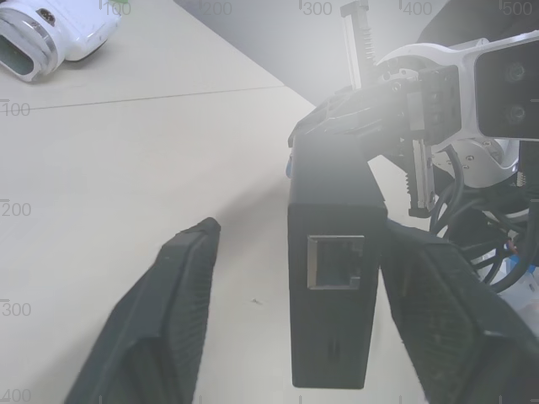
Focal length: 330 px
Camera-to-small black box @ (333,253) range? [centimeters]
8.0 centimeters.
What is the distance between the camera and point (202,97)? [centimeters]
41.6 centimeters.
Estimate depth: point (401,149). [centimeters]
16.5 centimeters.
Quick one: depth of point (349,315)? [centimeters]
8.5 centimeters.
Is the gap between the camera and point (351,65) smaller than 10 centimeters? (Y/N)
N.
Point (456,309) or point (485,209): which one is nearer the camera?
Point (456,309).
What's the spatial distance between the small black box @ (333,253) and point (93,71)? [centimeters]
34.5 centimeters.
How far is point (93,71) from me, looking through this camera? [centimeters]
32.9 centimeters.
